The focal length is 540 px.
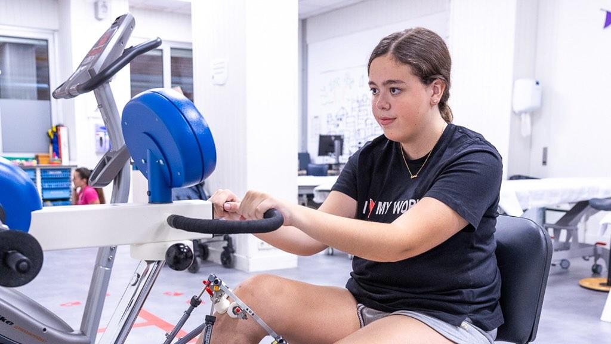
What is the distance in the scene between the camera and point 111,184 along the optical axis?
6039 mm

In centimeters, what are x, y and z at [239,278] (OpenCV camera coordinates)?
(-47, 76, 385)

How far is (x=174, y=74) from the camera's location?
8.34 m

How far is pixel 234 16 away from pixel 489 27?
2783 mm

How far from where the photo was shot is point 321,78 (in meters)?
8.78

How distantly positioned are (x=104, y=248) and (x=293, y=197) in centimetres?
277

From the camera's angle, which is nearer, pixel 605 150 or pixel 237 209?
pixel 237 209

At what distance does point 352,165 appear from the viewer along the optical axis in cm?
147

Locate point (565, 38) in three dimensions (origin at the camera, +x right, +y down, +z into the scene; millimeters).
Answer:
(2749, -1411, 5695)

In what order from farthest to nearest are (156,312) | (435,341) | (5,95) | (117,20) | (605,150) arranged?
(5,95)
(605,150)
(156,312)
(117,20)
(435,341)

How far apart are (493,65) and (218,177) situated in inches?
119

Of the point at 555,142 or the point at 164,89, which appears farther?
the point at 555,142

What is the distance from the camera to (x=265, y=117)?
4.08m

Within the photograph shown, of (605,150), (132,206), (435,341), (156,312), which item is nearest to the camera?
(132,206)

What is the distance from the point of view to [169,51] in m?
8.09

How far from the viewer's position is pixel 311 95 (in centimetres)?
901

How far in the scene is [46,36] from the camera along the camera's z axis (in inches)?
280

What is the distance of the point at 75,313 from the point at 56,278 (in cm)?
99

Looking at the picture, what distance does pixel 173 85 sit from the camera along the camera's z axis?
825cm

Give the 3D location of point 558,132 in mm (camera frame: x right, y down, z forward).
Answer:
(2707, -425, 5766)

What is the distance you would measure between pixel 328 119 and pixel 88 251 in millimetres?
4529

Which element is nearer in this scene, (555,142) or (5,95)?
(555,142)

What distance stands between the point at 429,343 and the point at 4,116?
24.1 feet
